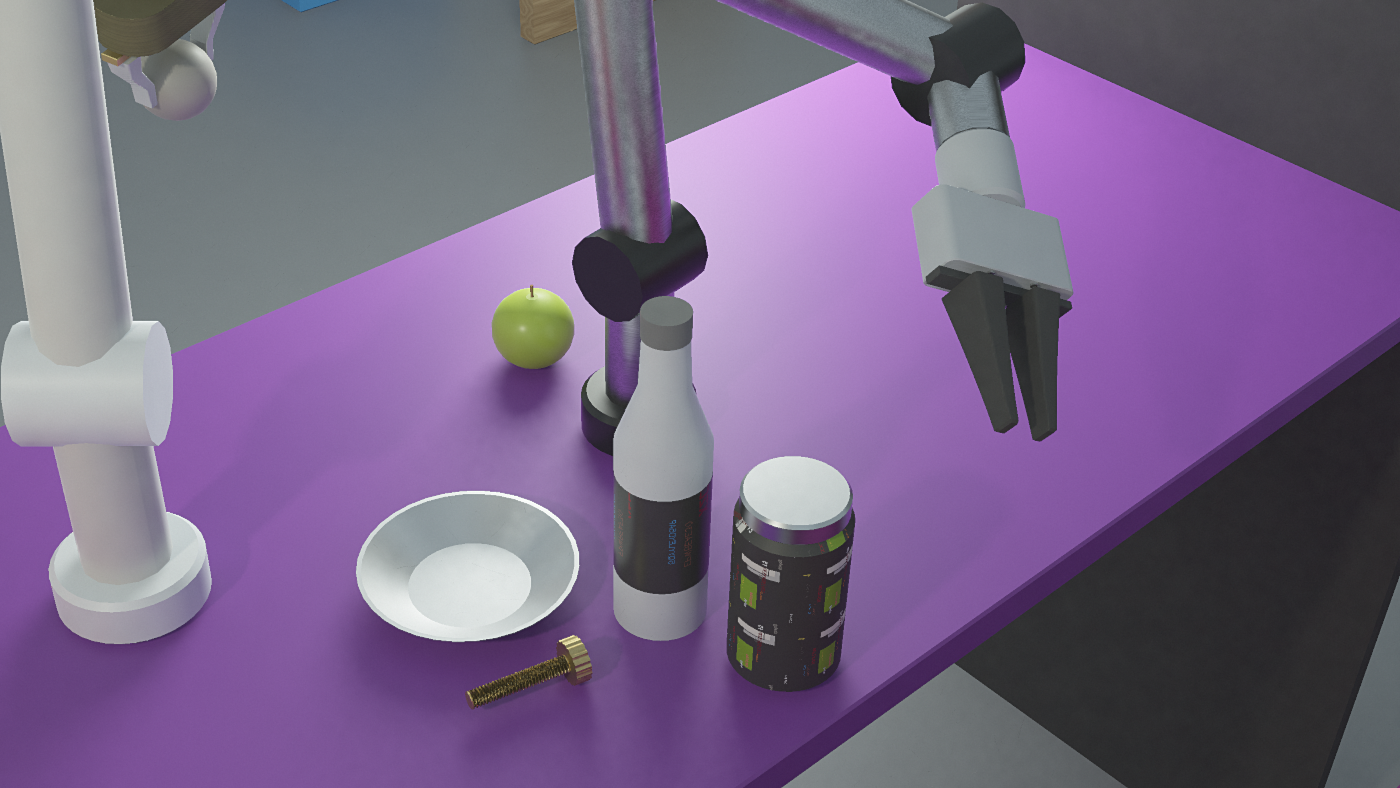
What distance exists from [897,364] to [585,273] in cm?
28.9

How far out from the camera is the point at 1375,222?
1.573 metres

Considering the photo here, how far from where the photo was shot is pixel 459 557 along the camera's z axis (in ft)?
3.916

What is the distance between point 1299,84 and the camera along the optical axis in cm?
161.3

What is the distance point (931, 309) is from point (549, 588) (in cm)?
44.4

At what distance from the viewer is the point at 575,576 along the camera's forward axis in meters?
1.155

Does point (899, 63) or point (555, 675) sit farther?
point (899, 63)

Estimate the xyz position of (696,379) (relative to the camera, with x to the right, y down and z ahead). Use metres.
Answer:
(-0.003, -0.011, 1.364)

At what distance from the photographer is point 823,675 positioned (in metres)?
1.107

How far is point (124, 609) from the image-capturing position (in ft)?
3.631

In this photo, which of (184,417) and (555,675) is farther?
(184,417)

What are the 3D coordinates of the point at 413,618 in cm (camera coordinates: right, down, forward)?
(-18.0, 14.1, 114.0)

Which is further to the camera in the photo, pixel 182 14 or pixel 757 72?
pixel 757 72

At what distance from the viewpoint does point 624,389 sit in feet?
4.153

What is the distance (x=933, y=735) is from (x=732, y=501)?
1067 mm

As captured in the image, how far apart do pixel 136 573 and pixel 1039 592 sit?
582 millimetres

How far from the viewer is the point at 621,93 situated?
1.138m
